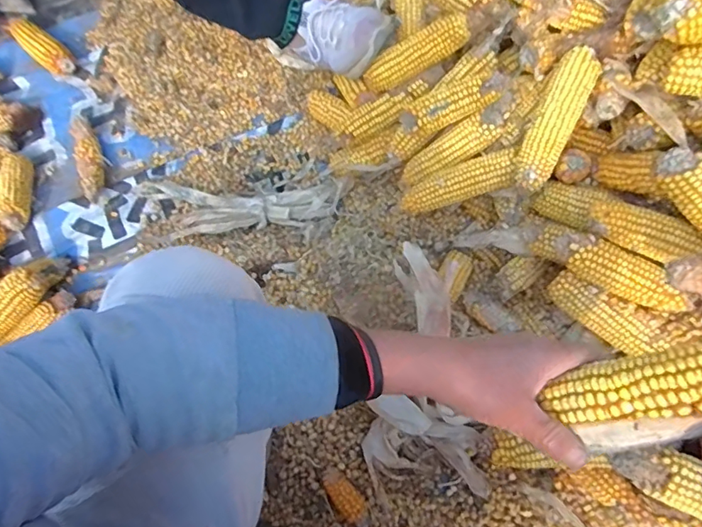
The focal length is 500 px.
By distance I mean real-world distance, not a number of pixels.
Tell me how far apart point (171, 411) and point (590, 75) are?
2.002ft

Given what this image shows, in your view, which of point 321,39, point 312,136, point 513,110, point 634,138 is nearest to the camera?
point 634,138

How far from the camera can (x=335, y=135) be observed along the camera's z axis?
77.6 cm

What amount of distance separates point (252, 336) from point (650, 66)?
571 mm

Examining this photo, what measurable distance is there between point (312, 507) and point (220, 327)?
1.474ft

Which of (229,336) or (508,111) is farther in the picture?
(508,111)

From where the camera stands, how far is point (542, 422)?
32.9 centimetres

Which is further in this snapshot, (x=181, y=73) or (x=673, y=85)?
(x=181, y=73)

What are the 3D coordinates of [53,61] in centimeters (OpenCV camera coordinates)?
(-52.4, -35.5, 86.8)

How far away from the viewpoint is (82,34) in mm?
939

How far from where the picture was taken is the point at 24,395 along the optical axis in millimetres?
231

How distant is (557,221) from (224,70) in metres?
0.62

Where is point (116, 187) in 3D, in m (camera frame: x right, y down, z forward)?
(-0.397, -0.128, 0.835)

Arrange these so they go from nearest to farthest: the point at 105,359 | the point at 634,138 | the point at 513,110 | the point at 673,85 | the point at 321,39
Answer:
the point at 105,359 → the point at 673,85 → the point at 634,138 → the point at 513,110 → the point at 321,39

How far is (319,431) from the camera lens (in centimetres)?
66.6

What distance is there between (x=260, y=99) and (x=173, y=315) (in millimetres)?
672

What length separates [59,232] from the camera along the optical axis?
811 millimetres

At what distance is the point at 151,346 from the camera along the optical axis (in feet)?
0.92

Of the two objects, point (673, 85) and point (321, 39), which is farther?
point (321, 39)

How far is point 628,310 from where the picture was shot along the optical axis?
577 millimetres

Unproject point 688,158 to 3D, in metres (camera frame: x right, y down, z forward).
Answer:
(0.339, -0.105, 0.519)

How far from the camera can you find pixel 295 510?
0.66 metres
